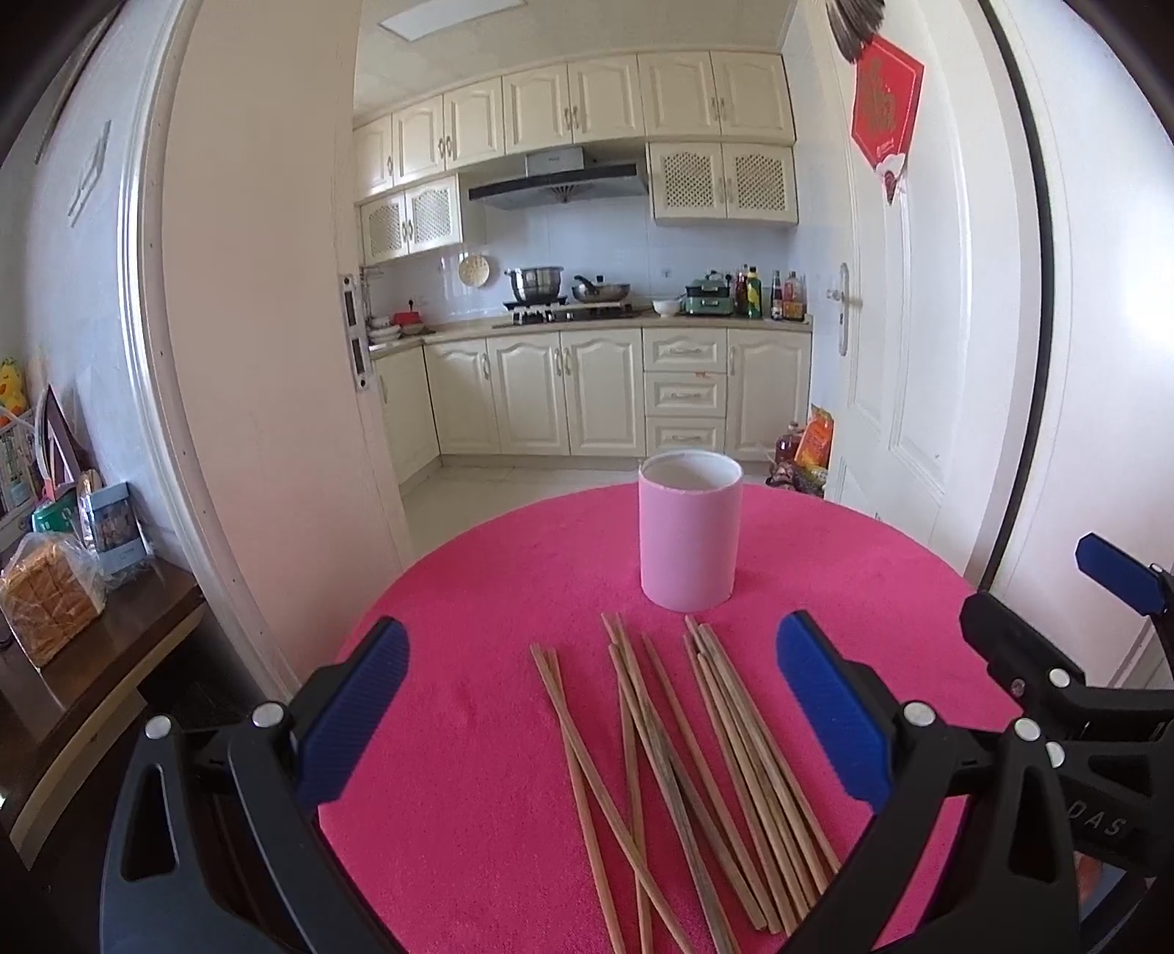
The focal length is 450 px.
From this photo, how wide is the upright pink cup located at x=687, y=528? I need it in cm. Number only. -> 7.7
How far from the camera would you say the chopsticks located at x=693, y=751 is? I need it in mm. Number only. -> 227
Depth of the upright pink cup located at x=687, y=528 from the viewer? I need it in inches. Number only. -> 12.4
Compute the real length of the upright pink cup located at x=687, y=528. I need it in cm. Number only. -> 13.4
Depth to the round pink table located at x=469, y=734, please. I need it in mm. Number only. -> 249
